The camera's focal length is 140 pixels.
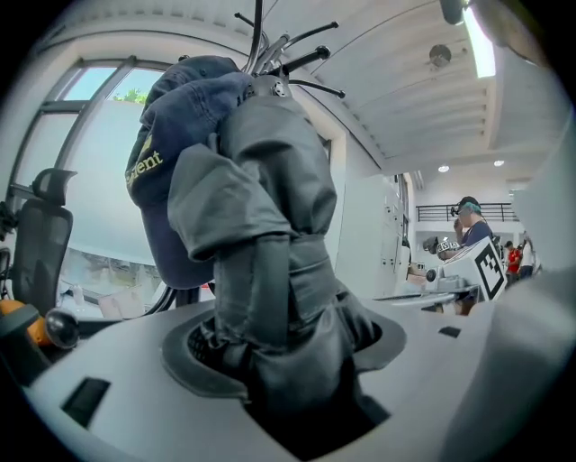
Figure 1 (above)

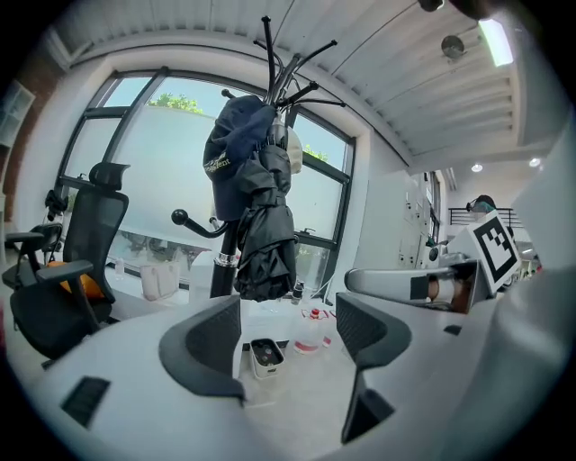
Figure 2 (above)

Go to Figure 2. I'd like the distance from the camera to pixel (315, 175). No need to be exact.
1418 millimeters
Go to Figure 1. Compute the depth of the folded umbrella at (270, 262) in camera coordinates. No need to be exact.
75 millimeters
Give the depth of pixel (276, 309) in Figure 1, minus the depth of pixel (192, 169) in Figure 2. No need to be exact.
-924 millimeters
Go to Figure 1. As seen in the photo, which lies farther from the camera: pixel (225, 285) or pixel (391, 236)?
Pixel (391, 236)
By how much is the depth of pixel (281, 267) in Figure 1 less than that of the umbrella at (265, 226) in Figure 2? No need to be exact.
86 millimeters
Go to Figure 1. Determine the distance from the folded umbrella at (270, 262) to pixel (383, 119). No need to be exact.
2317 millimeters
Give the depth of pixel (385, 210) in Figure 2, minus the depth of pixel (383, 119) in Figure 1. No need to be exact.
-195 millimeters
